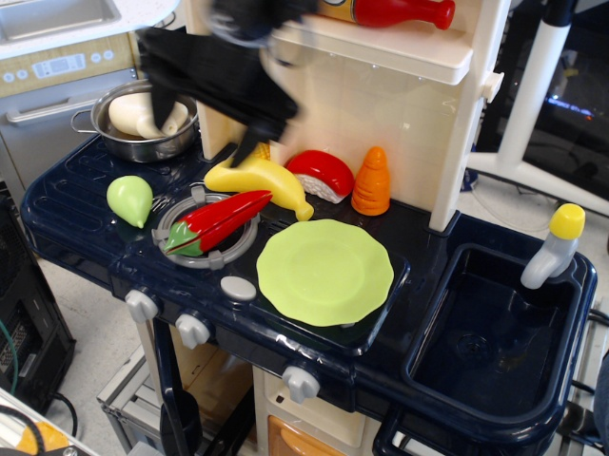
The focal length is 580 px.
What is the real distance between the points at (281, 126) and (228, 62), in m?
0.055
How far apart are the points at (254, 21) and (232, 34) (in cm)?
1.3
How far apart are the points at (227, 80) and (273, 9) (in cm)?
5.5
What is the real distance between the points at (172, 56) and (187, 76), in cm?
2.0
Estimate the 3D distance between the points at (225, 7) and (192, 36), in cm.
5.4
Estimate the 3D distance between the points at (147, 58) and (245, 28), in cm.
8.4
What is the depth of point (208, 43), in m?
0.311
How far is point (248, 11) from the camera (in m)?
0.282
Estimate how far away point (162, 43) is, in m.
0.330
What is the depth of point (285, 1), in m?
0.274
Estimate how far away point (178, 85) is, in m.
0.353
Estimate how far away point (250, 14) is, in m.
0.282
